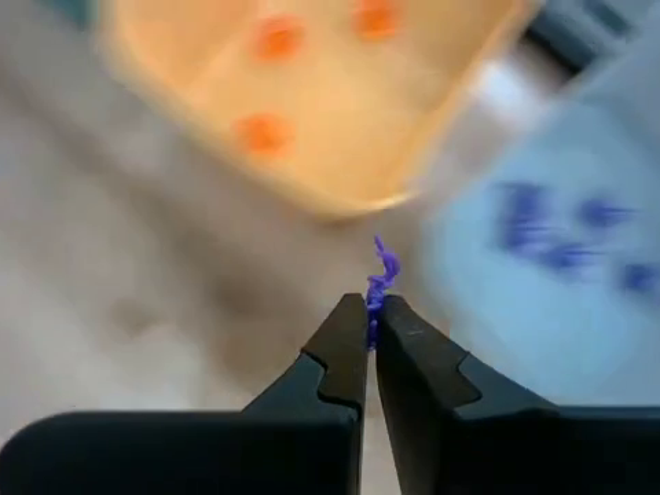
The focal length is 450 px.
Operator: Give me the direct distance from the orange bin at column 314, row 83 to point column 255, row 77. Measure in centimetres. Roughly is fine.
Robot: Close to 3cm.
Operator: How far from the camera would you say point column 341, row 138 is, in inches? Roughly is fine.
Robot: Approximately 10in.
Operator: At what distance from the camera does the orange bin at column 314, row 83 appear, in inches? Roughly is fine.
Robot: 10in from the camera.
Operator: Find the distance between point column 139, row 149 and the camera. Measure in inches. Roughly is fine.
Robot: 10in from the camera.
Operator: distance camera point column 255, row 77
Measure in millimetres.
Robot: About 254mm from the camera.
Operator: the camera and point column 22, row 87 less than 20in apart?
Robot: yes
